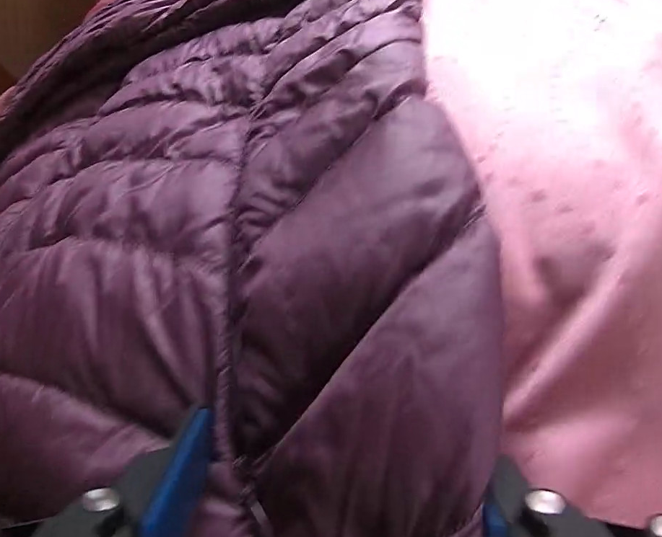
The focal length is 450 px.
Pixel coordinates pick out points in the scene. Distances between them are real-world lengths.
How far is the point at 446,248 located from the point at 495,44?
0.133 metres

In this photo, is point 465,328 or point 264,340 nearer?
point 465,328

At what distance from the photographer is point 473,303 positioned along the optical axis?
97 millimetres

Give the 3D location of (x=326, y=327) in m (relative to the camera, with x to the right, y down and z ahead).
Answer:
(-0.001, 0.015, 0.110)

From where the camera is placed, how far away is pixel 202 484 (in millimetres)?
98

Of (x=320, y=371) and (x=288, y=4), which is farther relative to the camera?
(x=288, y=4)

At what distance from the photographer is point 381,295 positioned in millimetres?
106

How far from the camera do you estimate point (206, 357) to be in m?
0.118

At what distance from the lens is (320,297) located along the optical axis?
0.370 ft

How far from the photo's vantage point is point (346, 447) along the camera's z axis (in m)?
0.094

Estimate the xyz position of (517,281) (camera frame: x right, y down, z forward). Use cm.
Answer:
(5.1, 0.3, 11.4)

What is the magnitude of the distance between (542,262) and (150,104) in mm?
195

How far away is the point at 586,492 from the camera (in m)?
0.086

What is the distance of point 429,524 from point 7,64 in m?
1.960

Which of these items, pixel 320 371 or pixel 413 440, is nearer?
pixel 413 440

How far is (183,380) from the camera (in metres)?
0.116

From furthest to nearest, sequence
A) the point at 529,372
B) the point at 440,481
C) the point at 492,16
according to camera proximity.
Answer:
the point at 492,16, the point at 529,372, the point at 440,481

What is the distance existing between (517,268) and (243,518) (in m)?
0.100

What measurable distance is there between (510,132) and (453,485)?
118 mm

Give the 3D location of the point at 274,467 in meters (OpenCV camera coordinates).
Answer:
(-0.014, 0.050, 0.103)

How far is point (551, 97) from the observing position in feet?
0.477

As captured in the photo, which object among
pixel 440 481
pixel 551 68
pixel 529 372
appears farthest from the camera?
pixel 551 68
